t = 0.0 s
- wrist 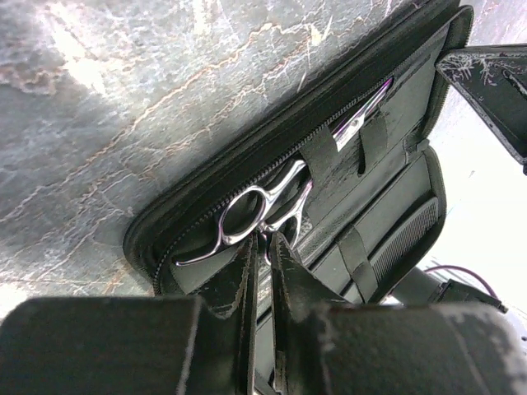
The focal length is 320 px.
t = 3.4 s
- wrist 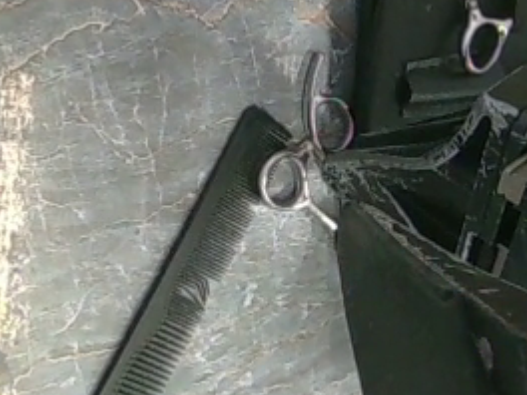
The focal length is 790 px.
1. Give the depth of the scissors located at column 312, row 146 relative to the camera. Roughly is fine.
0.33 metres
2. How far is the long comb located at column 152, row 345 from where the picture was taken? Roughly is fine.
0.31 metres
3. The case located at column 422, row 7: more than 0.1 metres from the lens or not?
Yes
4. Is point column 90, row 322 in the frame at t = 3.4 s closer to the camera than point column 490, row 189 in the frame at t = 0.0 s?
Yes
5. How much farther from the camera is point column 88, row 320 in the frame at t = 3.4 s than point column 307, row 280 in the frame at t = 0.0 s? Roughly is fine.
0.21 metres
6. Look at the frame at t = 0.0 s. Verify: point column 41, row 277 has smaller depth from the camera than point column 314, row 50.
Yes
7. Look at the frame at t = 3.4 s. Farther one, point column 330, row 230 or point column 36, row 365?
Point column 330, row 230
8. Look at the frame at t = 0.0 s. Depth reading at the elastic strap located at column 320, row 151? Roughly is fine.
0.14 metres
